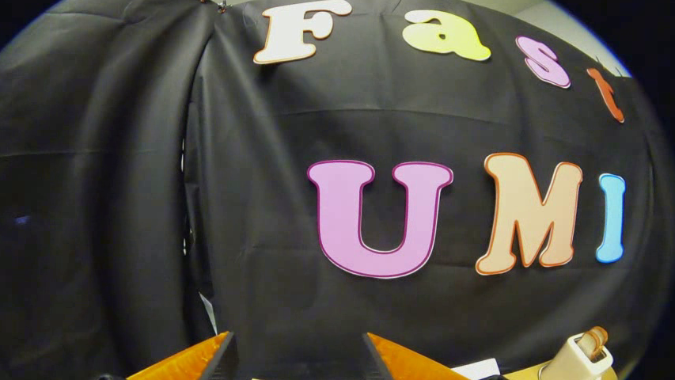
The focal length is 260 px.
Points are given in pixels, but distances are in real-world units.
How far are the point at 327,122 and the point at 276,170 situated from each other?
16.6 cm

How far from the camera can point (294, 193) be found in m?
0.543

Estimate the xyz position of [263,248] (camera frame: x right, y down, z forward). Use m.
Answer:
(-0.159, 0.143, 0.516)

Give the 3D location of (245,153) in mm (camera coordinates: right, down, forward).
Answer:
(-205, -99, 548)

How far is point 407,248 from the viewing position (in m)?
0.503

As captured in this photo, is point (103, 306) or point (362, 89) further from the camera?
point (362, 89)

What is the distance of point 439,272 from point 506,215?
8.12 inches

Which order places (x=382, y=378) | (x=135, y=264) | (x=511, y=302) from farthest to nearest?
(x=511, y=302), (x=135, y=264), (x=382, y=378)

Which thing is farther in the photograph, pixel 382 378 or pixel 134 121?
pixel 134 121

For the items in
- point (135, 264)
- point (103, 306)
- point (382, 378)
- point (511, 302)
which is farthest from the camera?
point (511, 302)

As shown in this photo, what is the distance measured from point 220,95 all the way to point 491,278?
2.640 ft

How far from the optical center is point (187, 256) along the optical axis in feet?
1.593

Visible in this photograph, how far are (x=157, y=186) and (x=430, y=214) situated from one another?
570 mm

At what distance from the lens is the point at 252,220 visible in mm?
525

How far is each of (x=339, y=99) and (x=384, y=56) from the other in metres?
0.176

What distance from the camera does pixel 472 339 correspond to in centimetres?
45.7

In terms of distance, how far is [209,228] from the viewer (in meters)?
0.504

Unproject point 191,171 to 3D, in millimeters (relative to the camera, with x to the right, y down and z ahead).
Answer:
(-326, -60, 508)

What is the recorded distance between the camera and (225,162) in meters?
0.529

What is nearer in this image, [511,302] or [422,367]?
[422,367]

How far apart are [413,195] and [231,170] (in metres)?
0.398

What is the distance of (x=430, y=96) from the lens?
50.3 cm

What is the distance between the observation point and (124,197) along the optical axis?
363 millimetres
